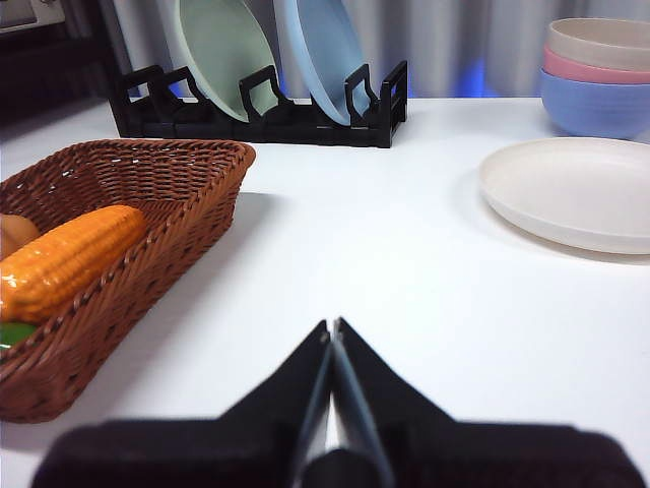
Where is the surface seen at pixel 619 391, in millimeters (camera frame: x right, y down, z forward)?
(149, 78, 239)

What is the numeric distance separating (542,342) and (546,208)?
0.167 m

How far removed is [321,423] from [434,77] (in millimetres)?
726

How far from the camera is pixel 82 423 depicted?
24.7 cm

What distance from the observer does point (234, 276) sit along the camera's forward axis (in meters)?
0.355

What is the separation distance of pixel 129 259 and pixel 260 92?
457mm

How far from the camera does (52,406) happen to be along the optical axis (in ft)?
0.798

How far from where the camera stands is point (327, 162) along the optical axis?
0.548 meters

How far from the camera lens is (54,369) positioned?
0.230m

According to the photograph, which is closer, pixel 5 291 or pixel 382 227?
pixel 5 291

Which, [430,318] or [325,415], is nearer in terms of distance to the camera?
[325,415]

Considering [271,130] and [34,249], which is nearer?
[34,249]

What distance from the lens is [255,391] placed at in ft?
0.289

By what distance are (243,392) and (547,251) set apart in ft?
0.810

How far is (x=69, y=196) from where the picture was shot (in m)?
0.424

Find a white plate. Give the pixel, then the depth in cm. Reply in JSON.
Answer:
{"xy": [569, 192], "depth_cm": 41.9}

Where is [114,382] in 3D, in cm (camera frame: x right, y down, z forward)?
(-12.9, 8.2, 27.1)

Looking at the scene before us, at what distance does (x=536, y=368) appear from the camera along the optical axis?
0.843 feet
